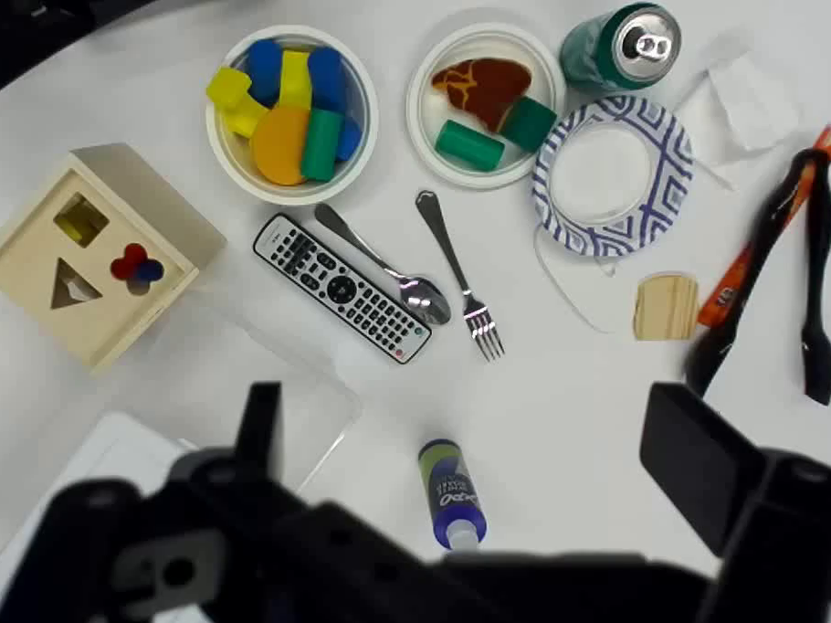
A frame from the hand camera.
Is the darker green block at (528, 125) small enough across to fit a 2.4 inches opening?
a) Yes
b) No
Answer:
a) Yes
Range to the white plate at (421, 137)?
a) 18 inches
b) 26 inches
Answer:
b) 26 inches
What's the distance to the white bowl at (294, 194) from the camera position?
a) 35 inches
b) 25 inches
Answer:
b) 25 inches
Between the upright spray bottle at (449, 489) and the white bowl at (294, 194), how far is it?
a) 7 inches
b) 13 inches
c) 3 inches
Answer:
b) 13 inches
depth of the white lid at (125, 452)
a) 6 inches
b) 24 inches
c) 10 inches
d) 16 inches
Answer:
b) 24 inches
